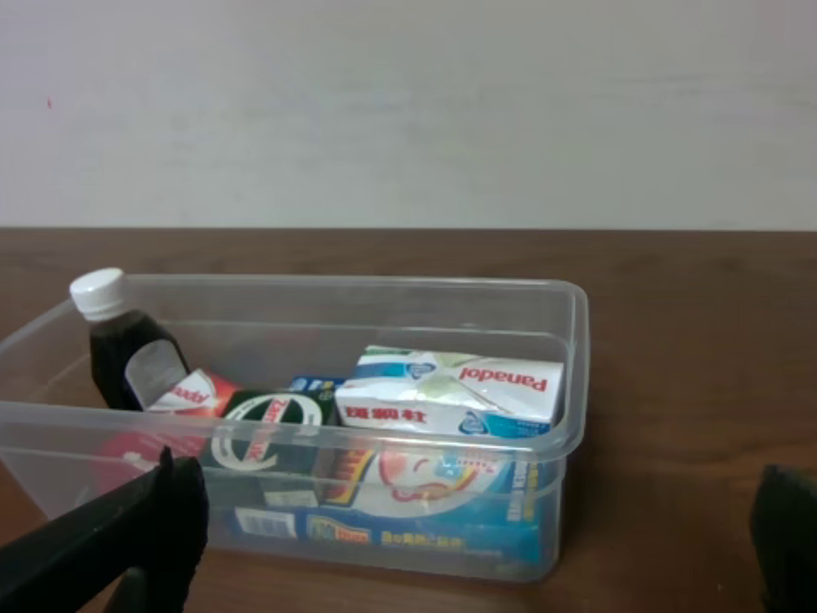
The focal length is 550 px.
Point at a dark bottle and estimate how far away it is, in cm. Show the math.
Pixel: (137, 360)
Edge pixels: (91, 273), (155, 400)
Size in pixels = √((155 − 91)² + (400 − 273)²) = 142 px
True size ≈ 8.5 cm
Depth = focal length × true size ÷ size in pixels = 550 × 8.5 ÷ 142 = 32.9 cm
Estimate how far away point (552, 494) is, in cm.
22.9
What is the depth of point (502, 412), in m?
0.279
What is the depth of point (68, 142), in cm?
69.5
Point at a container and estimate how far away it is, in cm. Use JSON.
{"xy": [266, 329], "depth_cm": 36.0}
